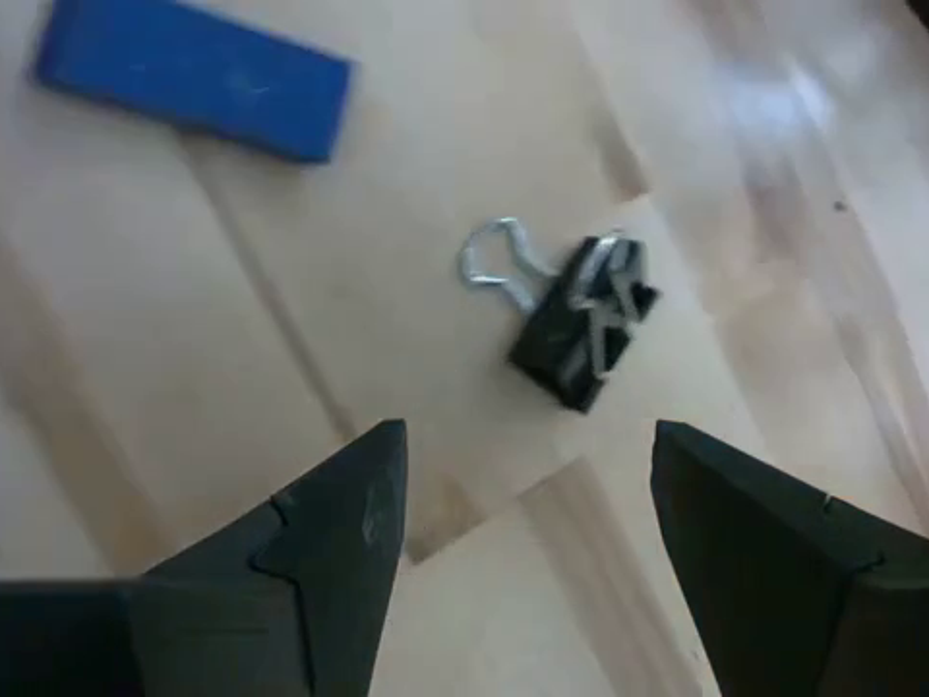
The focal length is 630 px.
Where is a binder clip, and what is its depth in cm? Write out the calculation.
Pixel: (569, 347)
Edge pixels: (466, 240), (630, 341)
Apparent size = sqrt((630 - 466)^2 + (341 - 240)^2) = 193 px
True size ≈ 4.1 cm
Distance from the camera = focal length * true size / apparent size = 630 * 4.1 / 193 = 13.4 cm
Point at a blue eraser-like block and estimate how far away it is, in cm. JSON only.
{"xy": [151, 57], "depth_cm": 10.5}
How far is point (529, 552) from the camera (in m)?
0.133
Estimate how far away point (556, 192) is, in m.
0.138
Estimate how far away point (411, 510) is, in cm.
12.5
